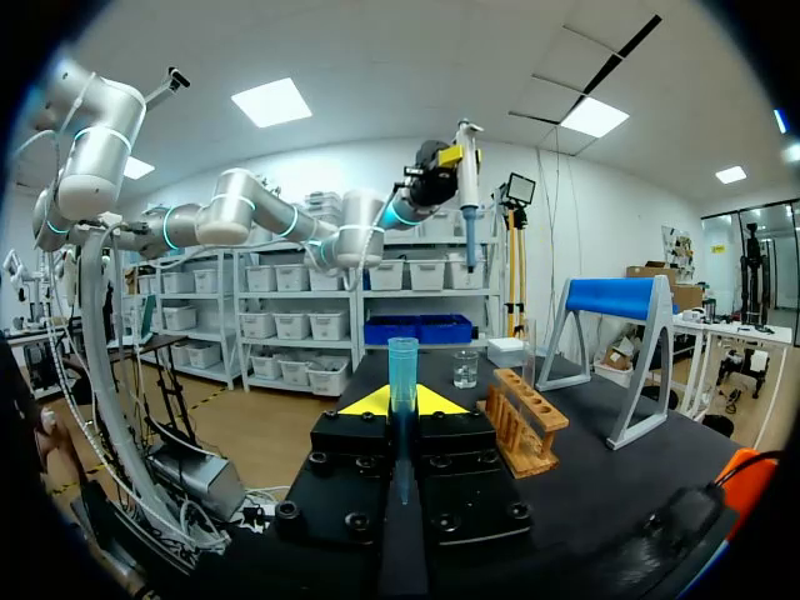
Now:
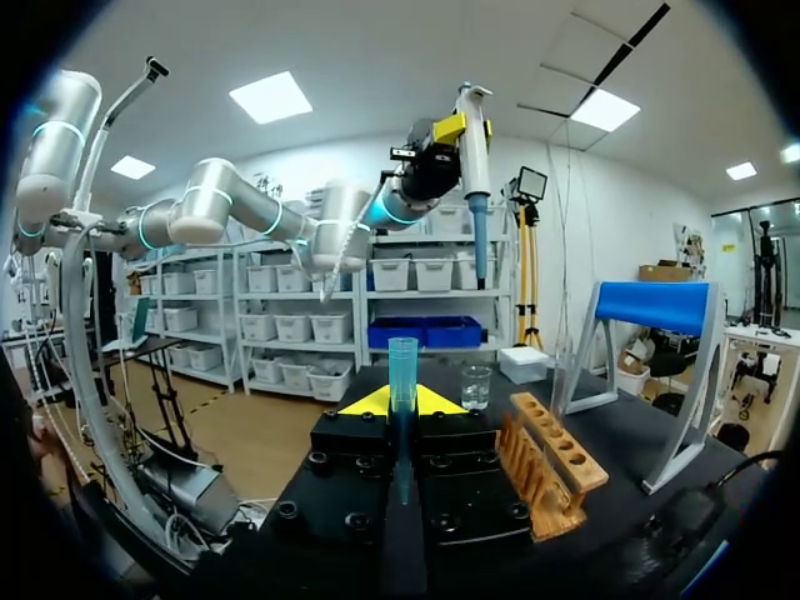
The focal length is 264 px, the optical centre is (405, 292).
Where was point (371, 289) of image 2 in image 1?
[367, 288]
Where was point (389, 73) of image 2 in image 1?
[386, 81]
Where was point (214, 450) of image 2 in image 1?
[217, 444]
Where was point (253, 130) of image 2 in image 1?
[253, 133]
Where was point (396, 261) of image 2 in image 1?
[392, 262]
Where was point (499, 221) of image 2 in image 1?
[489, 224]
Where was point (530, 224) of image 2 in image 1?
[519, 227]
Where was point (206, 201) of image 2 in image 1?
[233, 208]
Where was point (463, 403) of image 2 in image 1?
[456, 386]
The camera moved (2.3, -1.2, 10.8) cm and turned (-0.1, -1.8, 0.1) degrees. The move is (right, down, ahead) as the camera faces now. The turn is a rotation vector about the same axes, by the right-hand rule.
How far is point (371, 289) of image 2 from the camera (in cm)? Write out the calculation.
In image 1: (367, 288)
Lens distortion: small
Corrected for the turn = (367, 288) rotated by (0.1, 1.8, -0.1) degrees = (375, 288)
Parallax in x = 375 - 371 = 4 px, too small to triangulate
Depth by eye ≈ 206.0 cm
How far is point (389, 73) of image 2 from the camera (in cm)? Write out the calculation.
In image 1: (386, 81)
Lens distortion: too large to triangulate
Depth by eye ≈ 151.2 cm
